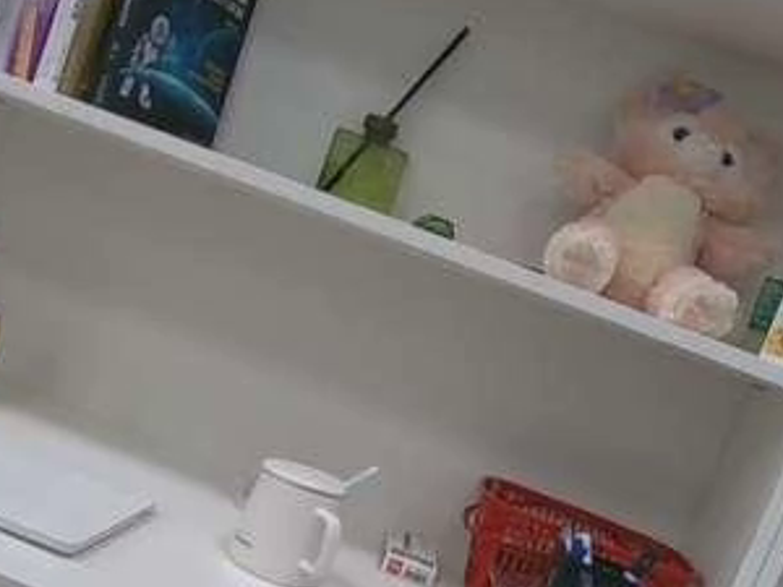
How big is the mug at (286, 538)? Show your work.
True span ≈ 10.4 cm
Opposite edges: (268, 580), (316, 470)
Span in pixels = √((316 - 268)² + (580 - 470)²) = 120 px
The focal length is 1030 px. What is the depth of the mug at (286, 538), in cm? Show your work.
Distance = focal length × true span / span in pixels = 1030 × 10.4 / 120 = 89.3 cm
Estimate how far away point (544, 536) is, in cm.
101.9
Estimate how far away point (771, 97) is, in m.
1.123
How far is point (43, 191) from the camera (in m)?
1.232
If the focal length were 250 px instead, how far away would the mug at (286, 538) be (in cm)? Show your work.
Distance = focal length × true span / span in pixels = 250 × 10.4 / 120 = 21.7 cm
